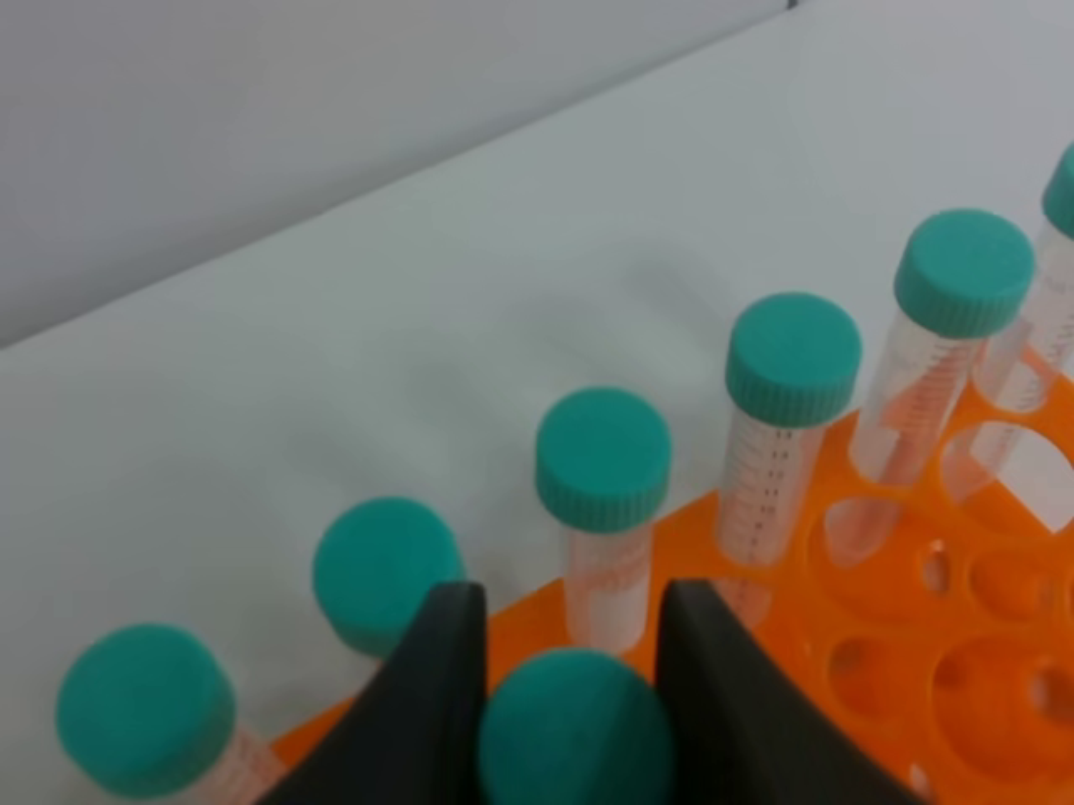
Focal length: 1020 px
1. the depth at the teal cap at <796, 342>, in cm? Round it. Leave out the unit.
16
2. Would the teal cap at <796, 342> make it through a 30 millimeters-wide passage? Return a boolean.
true
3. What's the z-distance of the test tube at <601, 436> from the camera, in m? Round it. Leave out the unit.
0.15
